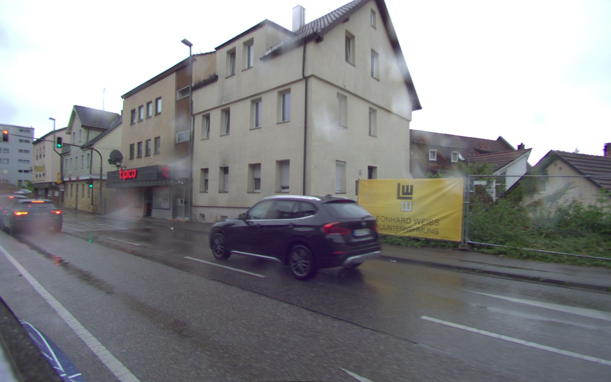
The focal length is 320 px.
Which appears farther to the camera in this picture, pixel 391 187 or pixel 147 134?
pixel 147 134

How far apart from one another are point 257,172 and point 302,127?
138 inches

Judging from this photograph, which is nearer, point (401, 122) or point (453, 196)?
point (453, 196)

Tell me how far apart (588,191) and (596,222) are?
681 cm

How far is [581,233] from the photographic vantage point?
27.6 ft

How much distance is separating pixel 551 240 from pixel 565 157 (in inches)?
315

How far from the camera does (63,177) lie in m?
38.5

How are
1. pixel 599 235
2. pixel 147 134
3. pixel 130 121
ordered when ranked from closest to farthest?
pixel 599 235 < pixel 147 134 < pixel 130 121

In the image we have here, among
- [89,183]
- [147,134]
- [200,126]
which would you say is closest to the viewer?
[200,126]

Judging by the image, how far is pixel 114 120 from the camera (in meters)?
36.6

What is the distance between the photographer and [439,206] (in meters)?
9.25

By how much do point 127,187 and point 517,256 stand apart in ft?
75.4

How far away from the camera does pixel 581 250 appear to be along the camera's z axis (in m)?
7.55

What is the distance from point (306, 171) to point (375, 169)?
17.8 feet

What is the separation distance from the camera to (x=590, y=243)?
762 cm

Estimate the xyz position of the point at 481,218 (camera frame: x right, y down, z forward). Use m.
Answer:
(5.46, 0.84, 9.56)

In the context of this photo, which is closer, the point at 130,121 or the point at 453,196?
the point at 453,196

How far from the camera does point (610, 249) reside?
7.12 metres

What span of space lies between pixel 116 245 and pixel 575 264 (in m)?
12.3

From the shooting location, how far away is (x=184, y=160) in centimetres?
1961

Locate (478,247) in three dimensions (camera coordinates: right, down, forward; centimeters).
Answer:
(501, 158, 897)

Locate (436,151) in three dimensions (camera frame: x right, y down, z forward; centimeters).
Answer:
(1274, -349, 2974)

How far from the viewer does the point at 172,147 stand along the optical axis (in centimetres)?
2045
